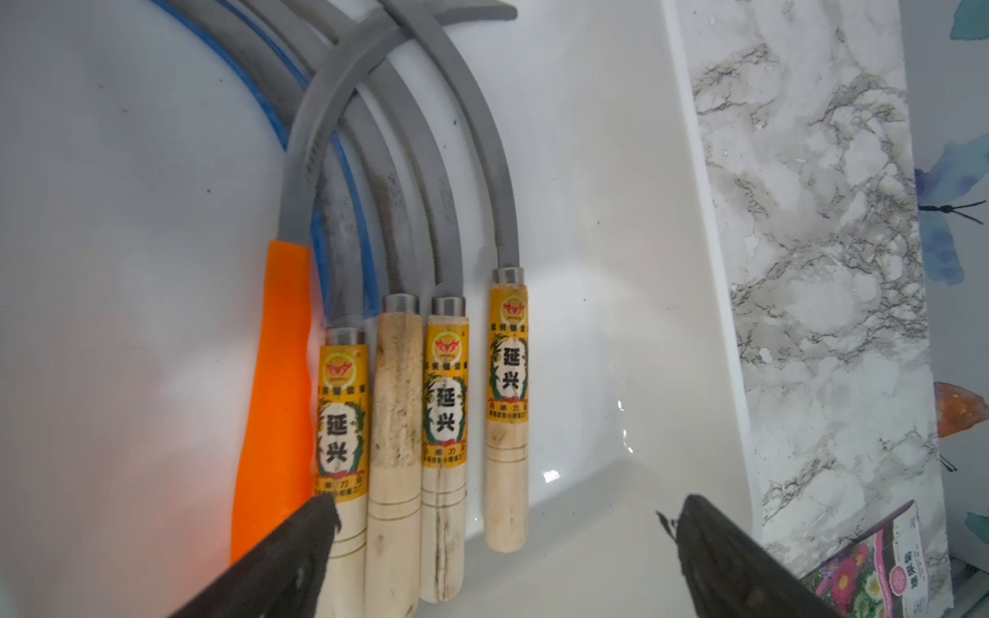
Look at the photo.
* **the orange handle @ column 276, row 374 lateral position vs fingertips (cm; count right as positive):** -9
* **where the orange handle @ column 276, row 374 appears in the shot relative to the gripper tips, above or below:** above
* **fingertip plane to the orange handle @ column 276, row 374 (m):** 0.06
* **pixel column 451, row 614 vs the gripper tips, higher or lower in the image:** lower
